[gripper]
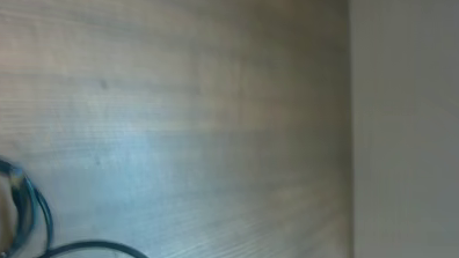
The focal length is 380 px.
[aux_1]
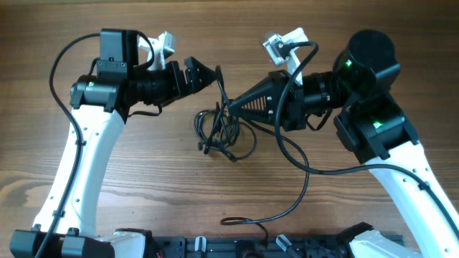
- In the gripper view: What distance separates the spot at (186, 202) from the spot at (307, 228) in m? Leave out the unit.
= 0.354
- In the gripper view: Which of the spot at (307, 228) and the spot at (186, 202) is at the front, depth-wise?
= spot at (186, 202)
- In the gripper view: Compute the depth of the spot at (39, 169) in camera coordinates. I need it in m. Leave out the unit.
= 0.312
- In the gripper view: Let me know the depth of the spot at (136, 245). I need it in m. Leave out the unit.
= 0.395
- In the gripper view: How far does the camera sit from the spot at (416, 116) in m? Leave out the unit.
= 0.859
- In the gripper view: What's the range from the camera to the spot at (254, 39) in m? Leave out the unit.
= 0.598
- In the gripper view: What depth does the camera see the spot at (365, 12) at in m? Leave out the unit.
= 0.923
